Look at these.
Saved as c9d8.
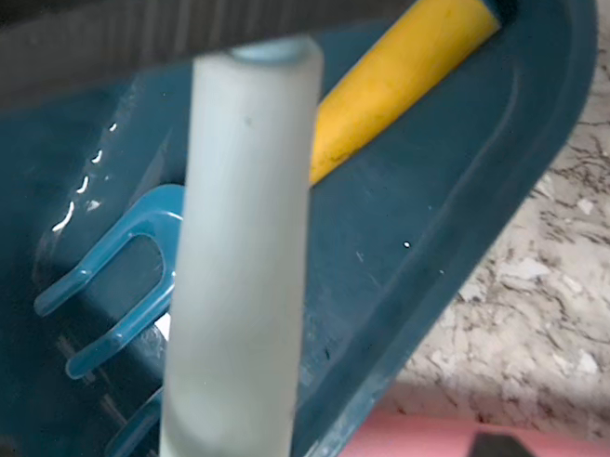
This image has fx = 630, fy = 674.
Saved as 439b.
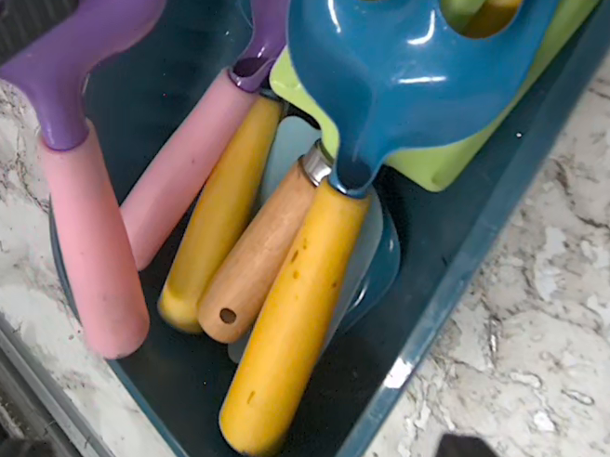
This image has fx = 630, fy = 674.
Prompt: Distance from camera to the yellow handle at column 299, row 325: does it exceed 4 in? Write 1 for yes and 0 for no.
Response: 1

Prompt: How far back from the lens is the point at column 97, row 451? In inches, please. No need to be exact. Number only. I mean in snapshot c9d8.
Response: 10

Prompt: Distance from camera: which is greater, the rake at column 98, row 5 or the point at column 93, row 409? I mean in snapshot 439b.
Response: point at column 93, row 409

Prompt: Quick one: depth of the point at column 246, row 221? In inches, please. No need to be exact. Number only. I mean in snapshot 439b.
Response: 10

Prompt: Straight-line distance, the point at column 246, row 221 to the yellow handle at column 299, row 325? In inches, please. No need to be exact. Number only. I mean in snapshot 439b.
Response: 2

